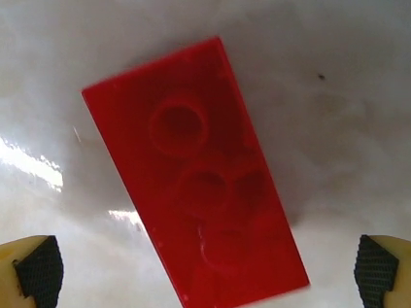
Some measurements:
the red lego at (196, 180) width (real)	3.2 centimeters
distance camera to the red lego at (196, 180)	8.7 centimeters
